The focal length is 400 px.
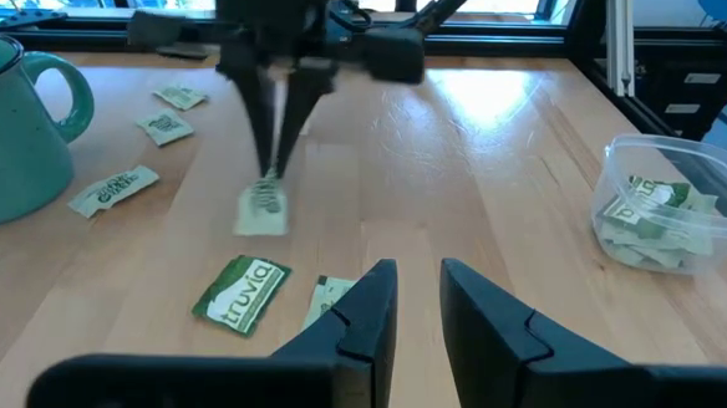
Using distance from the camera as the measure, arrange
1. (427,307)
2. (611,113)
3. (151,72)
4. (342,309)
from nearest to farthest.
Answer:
1. (342,309)
2. (427,307)
3. (611,113)
4. (151,72)

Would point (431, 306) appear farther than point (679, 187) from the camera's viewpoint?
No

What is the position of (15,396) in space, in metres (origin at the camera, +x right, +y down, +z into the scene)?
(-0.165, 0.091, 0.191)

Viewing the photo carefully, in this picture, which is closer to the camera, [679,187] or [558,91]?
[679,187]

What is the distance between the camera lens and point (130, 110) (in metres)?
0.400

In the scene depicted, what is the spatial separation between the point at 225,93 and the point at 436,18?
264 millimetres

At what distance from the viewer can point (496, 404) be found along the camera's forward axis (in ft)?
0.217

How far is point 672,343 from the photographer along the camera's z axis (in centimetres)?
22.1

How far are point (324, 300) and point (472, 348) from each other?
0.553 feet

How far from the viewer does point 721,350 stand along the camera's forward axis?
21.9 cm

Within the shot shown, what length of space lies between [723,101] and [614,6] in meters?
0.246

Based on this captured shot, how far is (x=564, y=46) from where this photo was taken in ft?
1.744

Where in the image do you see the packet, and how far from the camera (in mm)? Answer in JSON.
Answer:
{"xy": [263, 209], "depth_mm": 291}

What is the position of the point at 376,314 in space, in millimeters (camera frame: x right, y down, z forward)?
(2, 20, 72)

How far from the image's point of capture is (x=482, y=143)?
1.220 ft

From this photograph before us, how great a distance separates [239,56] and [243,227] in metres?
0.112

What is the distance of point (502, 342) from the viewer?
0.063 meters

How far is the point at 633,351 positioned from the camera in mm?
217
